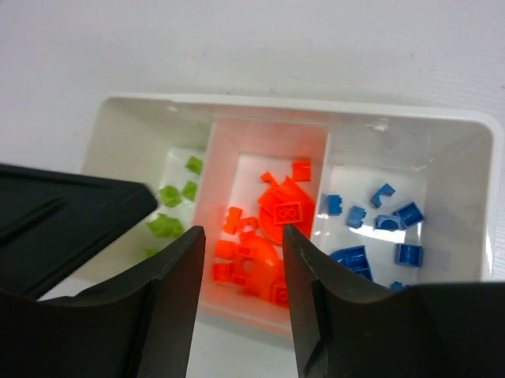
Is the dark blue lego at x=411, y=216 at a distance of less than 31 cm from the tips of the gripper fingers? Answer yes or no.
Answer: yes
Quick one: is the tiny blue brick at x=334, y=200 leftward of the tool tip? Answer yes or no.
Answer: no
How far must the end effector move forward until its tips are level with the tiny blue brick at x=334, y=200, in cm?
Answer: about 7.6 cm
